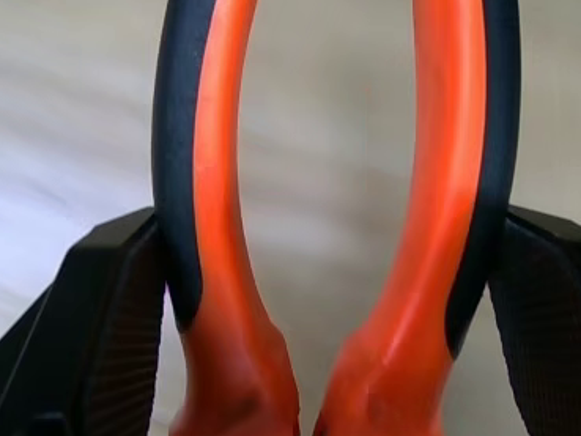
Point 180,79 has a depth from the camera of 3.2 in.
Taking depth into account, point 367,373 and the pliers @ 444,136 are 1.3 in apart.
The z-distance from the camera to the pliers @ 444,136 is 3.3 in.
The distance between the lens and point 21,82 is 7.7 in.
